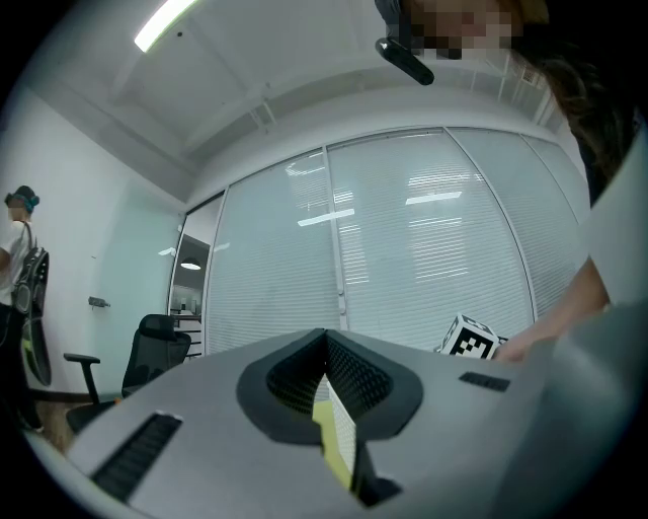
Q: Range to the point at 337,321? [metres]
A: 0.720
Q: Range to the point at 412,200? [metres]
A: 0.805
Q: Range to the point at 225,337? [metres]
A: 0.891
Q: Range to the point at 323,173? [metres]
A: 1.052
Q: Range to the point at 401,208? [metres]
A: 0.812
